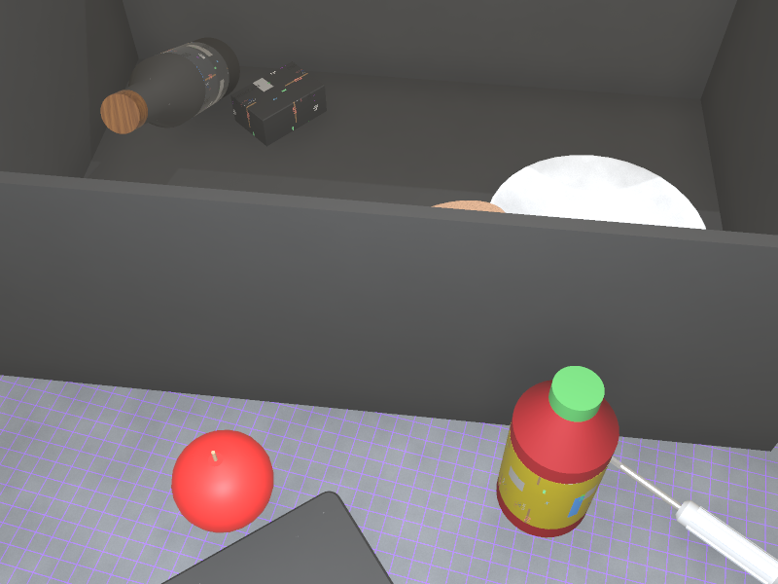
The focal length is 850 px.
Note to self: check how much farther the bottle at (173, 87) is from the camera than the screwdriver at (715, 532). Answer in centimetres.

From the viewpoint, the bottle at (173, 87) is farther than the screwdriver at (715, 532) by approximately 12.3 centimeters.

From the camera's point of view, which is nearer: point (278, 126) or point (701, 465)?

Depth-wise, of point (278, 126) and point (701, 465), the nearer is point (701, 465).

Estimate depth: point (354, 320). Answer in centimetres.

In camera coordinates, point (354, 320) has a depth of 54.9 centimeters.

Compare the depth of point (374, 323) and point (258, 148). Which is farther?

Comparing point (258, 148) and point (374, 323), the more distant object is point (258, 148).

Kindly provide the distance between the bottle at (173, 87) and point (278, 126). Answer in centimetres.

The distance from the bottle at (173, 87) to point (278, 126) is 13.7 centimeters.

Tell me the distance between the screwdriver at (715, 532) and point (374, 323). Answer in centimetres.

Taking depth into account, the screwdriver at (715, 532) and point (374, 323) are 26.7 centimeters apart.

I'm wondering how far point (678, 432) is from point (258, 148). Answer in centimetres.

Measured in 3D, the distance from point (258, 148) to point (678, 432) is 45.6 centimeters.

Camera distance of point (231, 331) in centimetres?

As far as I can tell, point (231, 331) is 57.5 centimeters from the camera.

